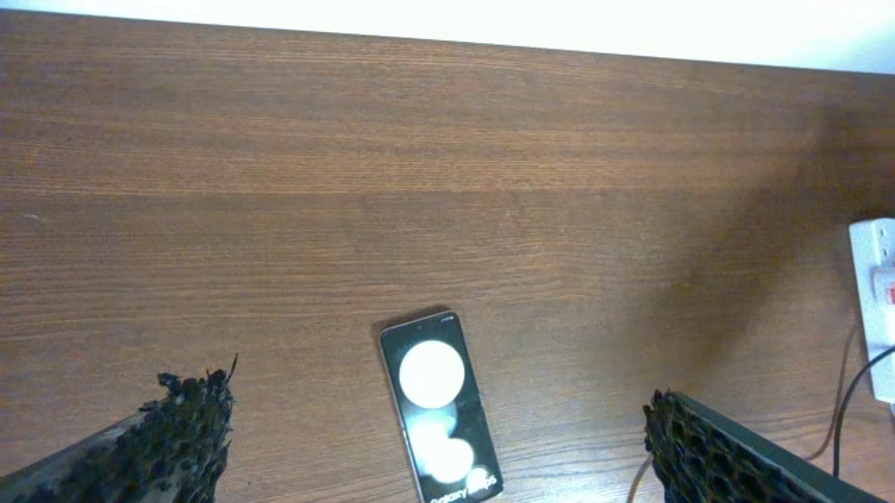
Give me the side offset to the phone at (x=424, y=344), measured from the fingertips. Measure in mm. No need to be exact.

20 mm left

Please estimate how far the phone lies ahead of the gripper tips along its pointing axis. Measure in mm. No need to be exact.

~246 mm

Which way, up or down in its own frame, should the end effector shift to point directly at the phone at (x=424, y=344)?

down

